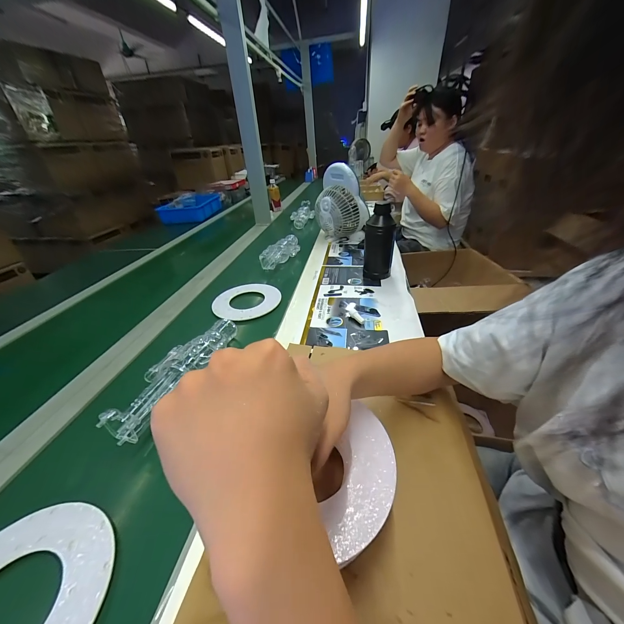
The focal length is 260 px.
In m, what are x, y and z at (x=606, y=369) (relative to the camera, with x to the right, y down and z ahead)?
(0.257, 0.050, 0.229)

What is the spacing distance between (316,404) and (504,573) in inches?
12.06

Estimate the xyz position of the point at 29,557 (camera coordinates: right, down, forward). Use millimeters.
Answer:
(-325, 282, 302)

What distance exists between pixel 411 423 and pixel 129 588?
1.304 feet

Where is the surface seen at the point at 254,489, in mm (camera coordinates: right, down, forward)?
(-29, 90, 133)

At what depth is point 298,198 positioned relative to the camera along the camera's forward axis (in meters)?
2.004

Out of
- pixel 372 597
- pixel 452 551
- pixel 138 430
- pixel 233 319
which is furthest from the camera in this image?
pixel 233 319

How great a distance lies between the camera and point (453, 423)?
41.5 cm

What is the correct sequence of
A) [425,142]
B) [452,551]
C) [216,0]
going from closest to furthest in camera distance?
1. [452,551]
2. [216,0]
3. [425,142]

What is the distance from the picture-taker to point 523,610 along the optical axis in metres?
0.253

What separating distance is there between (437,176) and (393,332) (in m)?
0.982

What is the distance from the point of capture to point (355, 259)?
0.977 metres

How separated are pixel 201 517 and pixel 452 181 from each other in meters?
1.409

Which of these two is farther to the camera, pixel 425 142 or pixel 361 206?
pixel 425 142

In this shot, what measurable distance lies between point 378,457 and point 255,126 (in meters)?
1.802

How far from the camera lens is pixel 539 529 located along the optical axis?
36.3 cm

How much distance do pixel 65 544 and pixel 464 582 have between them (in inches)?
17.63

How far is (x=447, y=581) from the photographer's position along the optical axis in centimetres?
26.6

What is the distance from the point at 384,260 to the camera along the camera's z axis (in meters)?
0.826

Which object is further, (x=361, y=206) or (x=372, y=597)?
(x=361, y=206)

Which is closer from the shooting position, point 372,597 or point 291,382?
point 291,382

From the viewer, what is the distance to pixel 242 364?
149mm

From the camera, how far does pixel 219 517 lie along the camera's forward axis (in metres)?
0.128
